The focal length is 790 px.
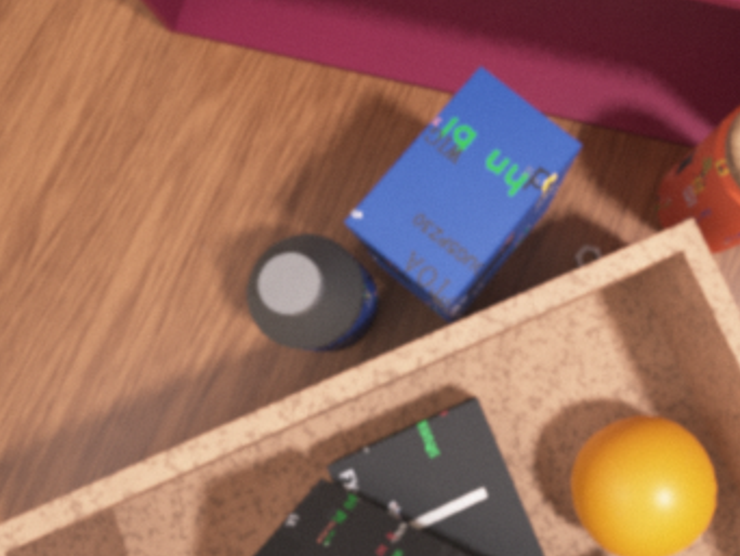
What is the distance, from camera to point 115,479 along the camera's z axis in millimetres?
410

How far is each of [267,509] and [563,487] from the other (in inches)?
7.19

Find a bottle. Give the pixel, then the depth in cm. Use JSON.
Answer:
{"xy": [312, 295], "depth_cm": 40.1}

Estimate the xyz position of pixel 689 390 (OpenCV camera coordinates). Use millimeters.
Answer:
(204, 73, 493)

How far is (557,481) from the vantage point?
0.497 meters

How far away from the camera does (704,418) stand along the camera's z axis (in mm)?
487

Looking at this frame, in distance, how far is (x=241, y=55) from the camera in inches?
21.87

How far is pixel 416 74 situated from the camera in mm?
533

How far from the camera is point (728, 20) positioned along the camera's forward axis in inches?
20.13

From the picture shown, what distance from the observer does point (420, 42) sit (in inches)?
21.06

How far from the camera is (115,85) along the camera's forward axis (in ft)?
1.847

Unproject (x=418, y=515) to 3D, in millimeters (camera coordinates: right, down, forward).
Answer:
(29, 134, 465)
